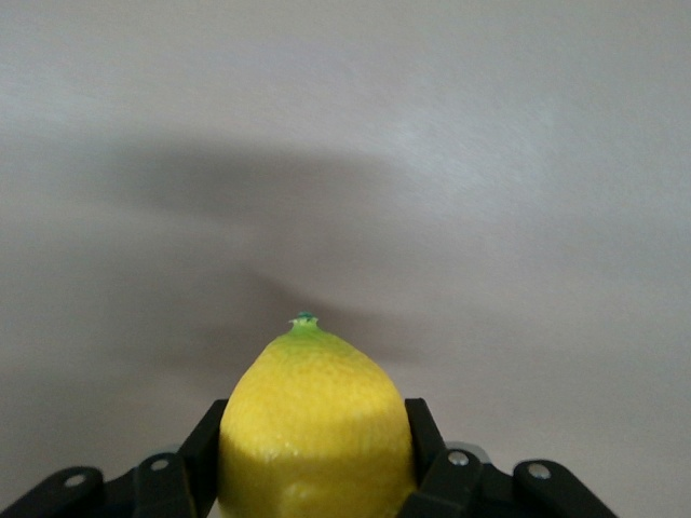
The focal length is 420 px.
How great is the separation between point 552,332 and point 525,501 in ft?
0.442

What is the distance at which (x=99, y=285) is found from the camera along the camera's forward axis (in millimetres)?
211

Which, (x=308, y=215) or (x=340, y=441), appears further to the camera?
(x=308, y=215)

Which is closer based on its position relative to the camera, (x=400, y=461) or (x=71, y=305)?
(x=400, y=461)

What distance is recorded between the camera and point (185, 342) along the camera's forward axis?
0.715 feet

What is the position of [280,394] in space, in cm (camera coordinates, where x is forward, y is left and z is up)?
(12.1, 2.0, -3.9)

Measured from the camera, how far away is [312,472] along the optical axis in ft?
0.346

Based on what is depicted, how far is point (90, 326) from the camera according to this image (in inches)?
8.51

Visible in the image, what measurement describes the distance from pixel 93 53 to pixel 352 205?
5.38 inches

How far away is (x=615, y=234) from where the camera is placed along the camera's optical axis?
205mm

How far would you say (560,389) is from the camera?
223mm

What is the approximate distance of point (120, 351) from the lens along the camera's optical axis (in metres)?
0.219

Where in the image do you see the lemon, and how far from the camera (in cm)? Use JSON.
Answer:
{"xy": [313, 417], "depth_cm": 11.4}

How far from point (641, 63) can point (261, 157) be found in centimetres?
17.9

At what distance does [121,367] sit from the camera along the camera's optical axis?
221 millimetres

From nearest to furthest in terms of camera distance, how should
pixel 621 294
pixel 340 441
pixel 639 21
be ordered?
1. pixel 340 441
2. pixel 639 21
3. pixel 621 294

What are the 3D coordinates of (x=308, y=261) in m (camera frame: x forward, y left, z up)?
(0.208, 0.020, 0.000)

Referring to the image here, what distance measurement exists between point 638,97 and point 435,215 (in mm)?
107
